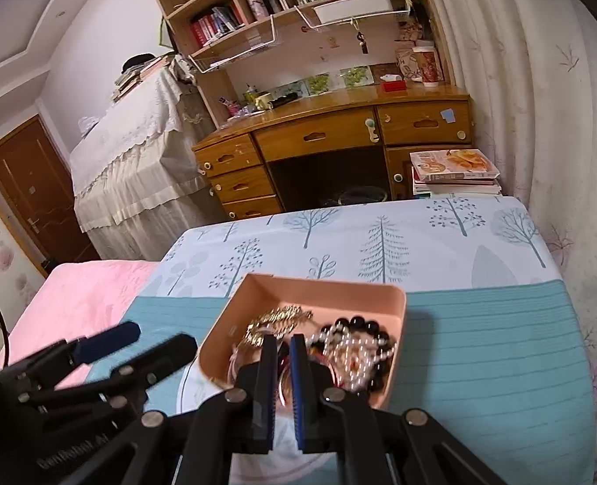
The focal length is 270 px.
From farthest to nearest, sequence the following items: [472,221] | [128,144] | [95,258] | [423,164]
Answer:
1. [95,258]
2. [128,144]
3. [423,164]
4. [472,221]

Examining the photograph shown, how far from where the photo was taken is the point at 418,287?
0.888ft

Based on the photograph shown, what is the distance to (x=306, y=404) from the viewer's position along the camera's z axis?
6.9cm

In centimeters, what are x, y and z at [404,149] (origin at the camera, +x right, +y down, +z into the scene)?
(38.6, -34.4, 88.6)

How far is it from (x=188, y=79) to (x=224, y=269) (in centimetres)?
124.4

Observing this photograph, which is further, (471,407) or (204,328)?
(204,328)

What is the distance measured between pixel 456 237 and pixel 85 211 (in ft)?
7.940

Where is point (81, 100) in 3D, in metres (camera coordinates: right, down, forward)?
(-1.826, -1.323, 1.515)

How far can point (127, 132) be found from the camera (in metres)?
1.262

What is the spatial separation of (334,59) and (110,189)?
1.531 meters

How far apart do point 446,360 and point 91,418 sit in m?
0.254

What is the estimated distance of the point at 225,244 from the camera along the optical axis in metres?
0.472

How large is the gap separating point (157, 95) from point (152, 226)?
786 millimetres

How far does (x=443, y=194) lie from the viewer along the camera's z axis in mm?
669

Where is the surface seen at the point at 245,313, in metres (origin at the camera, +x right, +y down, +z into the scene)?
(-0.059, 0.078, 0.288)

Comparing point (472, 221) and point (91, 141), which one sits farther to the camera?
point (91, 141)

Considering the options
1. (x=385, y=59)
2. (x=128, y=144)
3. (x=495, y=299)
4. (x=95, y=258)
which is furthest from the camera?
(x=95, y=258)

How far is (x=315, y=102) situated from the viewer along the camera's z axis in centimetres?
109.0

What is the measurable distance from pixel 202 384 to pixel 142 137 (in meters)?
1.420

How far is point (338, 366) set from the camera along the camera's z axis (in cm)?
22.1

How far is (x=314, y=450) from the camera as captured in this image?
0.059 meters

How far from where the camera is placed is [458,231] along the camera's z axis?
0.316 m
